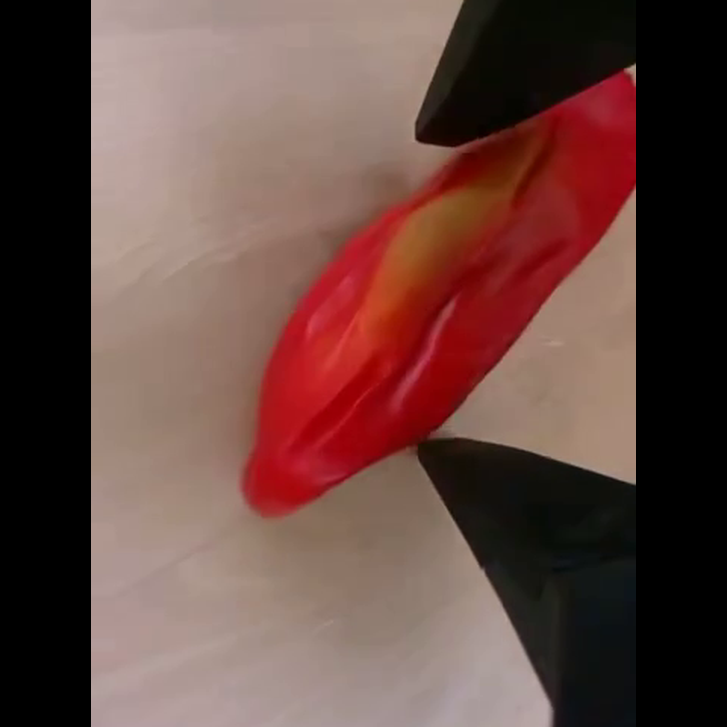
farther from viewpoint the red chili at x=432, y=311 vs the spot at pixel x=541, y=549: the red chili at x=432, y=311
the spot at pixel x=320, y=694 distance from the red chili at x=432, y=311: 3 in
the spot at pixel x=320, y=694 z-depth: 4 in
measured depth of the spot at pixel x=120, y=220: 3 in
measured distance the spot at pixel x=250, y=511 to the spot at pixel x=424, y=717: 2 in
